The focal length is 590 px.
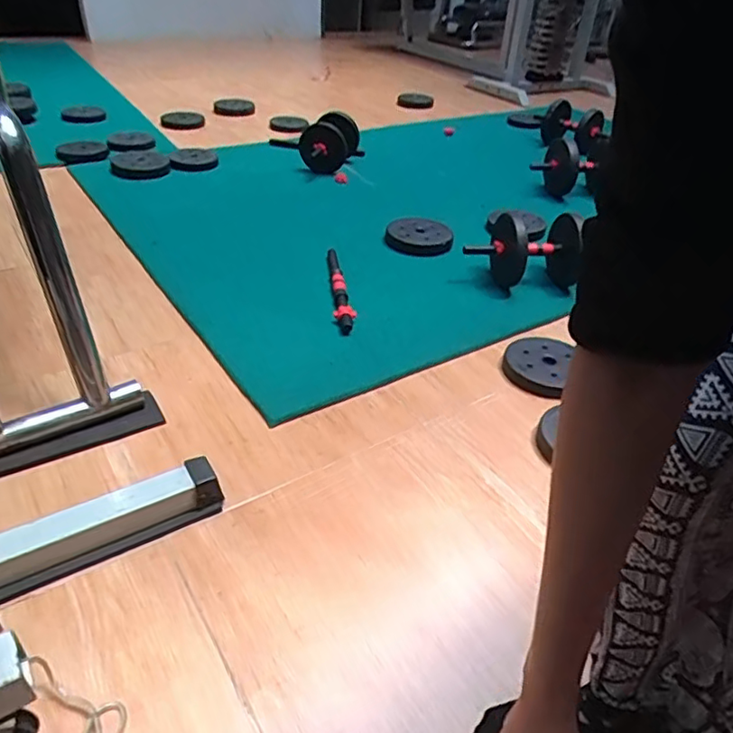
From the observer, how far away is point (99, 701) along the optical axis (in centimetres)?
68.3

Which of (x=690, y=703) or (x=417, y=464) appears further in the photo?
(x=417, y=464)

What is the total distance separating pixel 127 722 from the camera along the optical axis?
2.190 ft

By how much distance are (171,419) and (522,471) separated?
62.2cm

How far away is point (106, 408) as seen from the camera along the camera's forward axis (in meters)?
1.028

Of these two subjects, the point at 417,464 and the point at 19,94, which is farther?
the point at 19,94

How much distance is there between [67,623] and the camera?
0.763m

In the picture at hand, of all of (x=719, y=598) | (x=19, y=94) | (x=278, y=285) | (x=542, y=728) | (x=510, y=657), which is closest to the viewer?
(x=542, y=728)

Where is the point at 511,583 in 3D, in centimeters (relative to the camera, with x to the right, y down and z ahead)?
(20.5, 30.7, 83.9)

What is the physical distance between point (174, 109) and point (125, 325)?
50.34 inches

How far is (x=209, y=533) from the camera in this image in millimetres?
881

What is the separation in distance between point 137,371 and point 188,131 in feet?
4.333

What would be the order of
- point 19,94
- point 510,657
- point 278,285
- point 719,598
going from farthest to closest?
point 19,94, point 278,285, point 510,657, point 719,598

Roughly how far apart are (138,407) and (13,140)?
0.459 meters

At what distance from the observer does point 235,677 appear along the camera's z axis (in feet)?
2.350

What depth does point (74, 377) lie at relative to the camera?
110.3 centimetres

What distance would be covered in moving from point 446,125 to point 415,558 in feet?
6.361

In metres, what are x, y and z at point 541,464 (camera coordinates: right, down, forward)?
(0.301, 0.169, 1.022)

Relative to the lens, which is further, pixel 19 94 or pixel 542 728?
pixel 19 94

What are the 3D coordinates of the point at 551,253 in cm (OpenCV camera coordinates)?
(45.3, -27.8, 145.7)

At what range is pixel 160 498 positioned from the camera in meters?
0.855

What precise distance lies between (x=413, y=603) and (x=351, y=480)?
0.240 meters

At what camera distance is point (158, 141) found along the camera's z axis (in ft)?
6.701
